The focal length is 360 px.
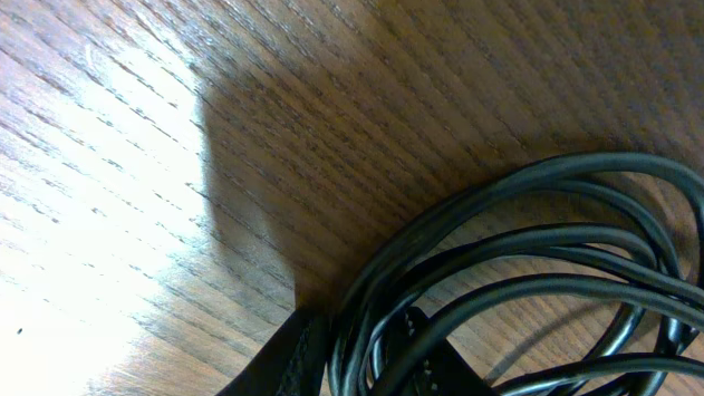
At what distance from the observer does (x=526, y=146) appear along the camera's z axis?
77 millimetres

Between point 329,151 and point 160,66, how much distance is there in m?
0.033

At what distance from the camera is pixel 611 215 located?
9.0 centimetres

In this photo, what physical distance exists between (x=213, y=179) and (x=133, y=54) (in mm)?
26

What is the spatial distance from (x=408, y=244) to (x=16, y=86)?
0.080 meters

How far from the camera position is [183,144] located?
0.230ft

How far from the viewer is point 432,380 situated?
0.203ft

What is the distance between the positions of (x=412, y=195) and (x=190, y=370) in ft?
0.259

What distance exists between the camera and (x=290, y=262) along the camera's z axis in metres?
0.086

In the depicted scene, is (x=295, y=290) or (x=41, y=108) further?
(x=295, y=290)

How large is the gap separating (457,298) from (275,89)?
66 mm

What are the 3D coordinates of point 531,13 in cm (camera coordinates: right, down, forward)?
(3.2, -3.3, 6.4)

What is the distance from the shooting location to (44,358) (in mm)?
93

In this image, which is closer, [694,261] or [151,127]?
[151,127]

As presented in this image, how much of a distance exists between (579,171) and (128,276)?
104 mm

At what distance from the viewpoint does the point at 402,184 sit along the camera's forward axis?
0.257ft

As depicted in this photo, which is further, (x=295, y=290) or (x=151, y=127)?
(x=295, y=290)

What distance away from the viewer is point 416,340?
2.89 inches

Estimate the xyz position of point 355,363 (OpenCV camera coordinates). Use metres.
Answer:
(0.001, 0.043, 0.093)

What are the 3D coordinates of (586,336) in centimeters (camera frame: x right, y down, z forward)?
(7.3, 4.3, 11.1)

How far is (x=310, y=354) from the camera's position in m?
0.079
